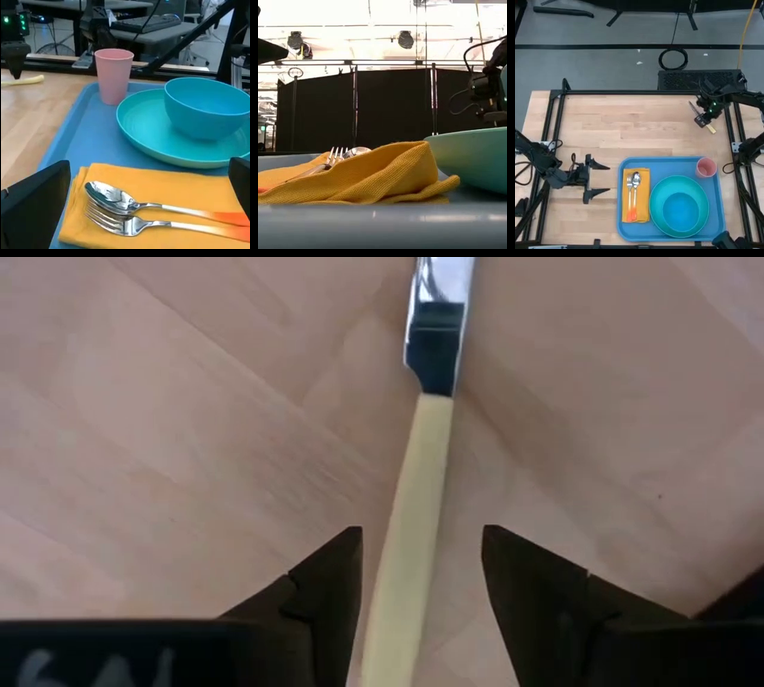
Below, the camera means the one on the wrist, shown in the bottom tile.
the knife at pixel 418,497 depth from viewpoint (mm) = 120
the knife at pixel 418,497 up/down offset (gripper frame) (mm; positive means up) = 7
